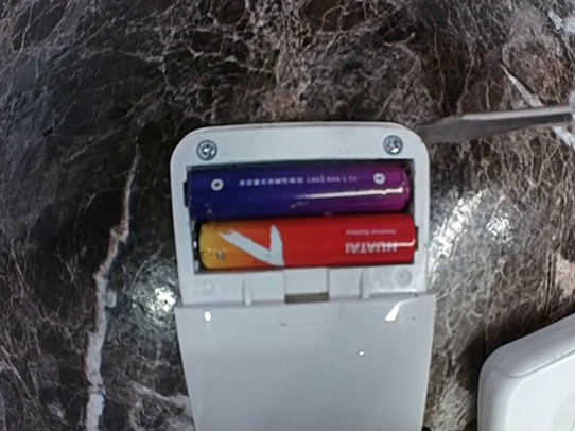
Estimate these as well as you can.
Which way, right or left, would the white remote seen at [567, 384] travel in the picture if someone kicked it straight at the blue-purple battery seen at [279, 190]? left
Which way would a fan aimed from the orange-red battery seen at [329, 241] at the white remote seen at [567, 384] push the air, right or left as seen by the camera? right
